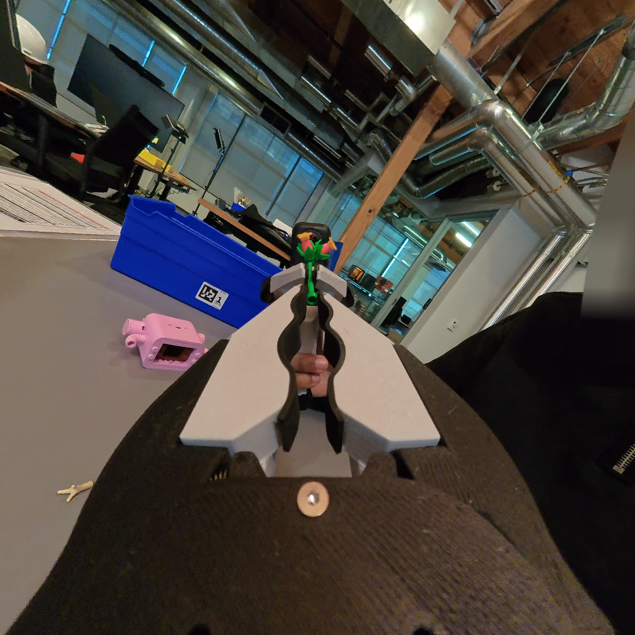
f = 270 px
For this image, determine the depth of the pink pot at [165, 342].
Around 9.3 inches.
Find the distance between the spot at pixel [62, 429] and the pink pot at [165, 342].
Around 3.6 inches.
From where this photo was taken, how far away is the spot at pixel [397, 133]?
Around 148.9 inches.
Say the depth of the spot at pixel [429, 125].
Around 105.1 inches.
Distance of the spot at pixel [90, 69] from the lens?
Around 167.8 inches.
